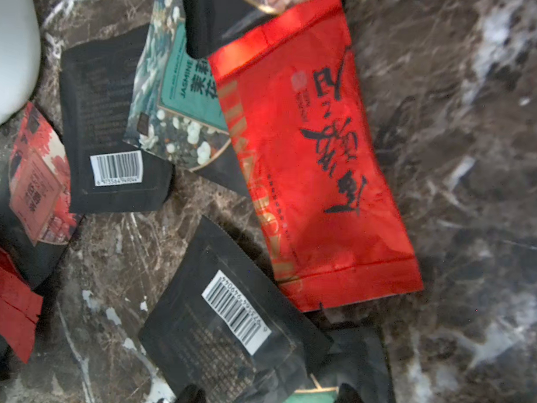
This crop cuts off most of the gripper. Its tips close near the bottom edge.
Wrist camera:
Relative to where the gripper currently aims, the red tea bag at (334,229) lies 25 mm to the right and 39 mm up.
Only counting the approach direction, the red tea bag at (334,229) is forward of the fingertip plane by 33 mm.
